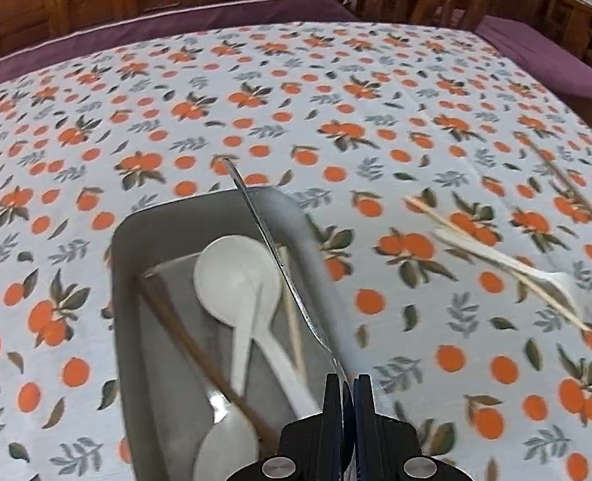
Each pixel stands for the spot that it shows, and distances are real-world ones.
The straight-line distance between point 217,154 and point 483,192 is 10.2 in.
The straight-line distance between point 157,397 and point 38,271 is 6.3 in.
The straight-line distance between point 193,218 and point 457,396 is 8.2 in.
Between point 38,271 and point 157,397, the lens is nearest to point 157,397.
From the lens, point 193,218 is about 10.7 in away.
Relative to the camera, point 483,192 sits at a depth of 14.5 in.
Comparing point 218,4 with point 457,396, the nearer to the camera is point 457,396.
